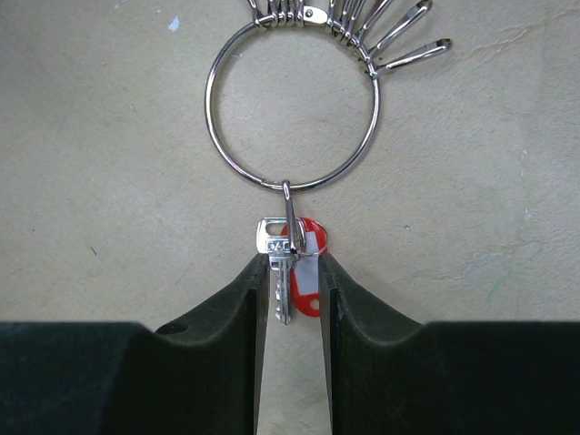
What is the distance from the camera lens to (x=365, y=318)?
3.13 inches

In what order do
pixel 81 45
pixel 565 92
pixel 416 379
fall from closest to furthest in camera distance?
pixel 416 379 < pixel 565 92 < pixel 81 45

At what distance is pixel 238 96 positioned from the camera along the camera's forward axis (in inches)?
6.95

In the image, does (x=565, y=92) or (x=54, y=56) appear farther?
(x=54, y=56)

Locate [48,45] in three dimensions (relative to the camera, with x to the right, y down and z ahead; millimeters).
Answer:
(-130, -92, 193)

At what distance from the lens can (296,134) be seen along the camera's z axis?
0.173 m

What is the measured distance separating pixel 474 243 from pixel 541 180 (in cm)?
4.0

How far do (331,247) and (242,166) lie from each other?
0.060 m

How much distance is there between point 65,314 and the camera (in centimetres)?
20.1

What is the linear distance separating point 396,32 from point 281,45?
0.176 ft

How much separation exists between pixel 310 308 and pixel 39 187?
0.535 ft

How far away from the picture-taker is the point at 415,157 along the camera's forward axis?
6.45 inches

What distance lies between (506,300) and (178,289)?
0.161m

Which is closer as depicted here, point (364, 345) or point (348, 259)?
point (364, 345)

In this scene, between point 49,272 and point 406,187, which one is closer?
point 406,187

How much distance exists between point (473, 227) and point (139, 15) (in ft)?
0.639

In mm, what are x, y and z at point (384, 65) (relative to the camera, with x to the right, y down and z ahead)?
(42, -68, 160)

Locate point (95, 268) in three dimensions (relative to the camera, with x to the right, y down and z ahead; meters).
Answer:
(-0.107, 0.028, 0.196)

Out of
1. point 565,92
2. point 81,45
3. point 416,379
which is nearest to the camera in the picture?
point 416,379

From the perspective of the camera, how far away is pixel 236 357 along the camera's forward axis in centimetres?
6.7

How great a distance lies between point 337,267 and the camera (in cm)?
12.4

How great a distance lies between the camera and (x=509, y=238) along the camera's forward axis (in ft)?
0.521

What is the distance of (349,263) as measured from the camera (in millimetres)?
172
